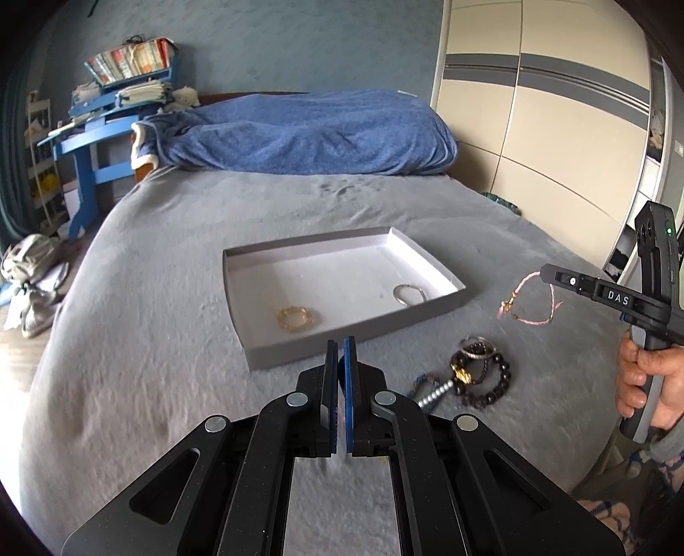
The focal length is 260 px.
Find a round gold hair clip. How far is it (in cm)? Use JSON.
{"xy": [293, 319], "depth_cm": 29.7}
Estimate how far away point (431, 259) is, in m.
0.391
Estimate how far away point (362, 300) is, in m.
0.345
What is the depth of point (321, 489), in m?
0.154
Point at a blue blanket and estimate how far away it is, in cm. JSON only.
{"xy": [357, 132], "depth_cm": 99.5}
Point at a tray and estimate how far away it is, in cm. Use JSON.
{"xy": [345, 276], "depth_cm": 38.3}
